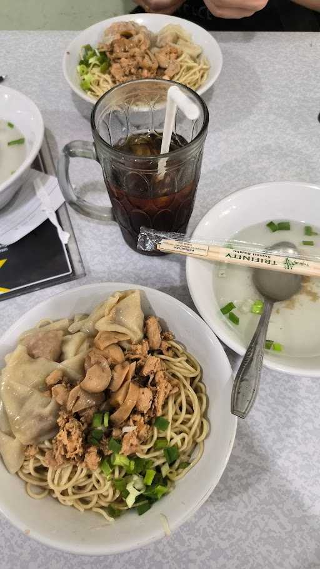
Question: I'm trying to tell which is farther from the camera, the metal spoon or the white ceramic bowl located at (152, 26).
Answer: the white ceramic bowl

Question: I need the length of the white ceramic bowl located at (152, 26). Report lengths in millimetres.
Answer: around 188 mm

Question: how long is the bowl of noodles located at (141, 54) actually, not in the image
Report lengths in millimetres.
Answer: around 188 mm

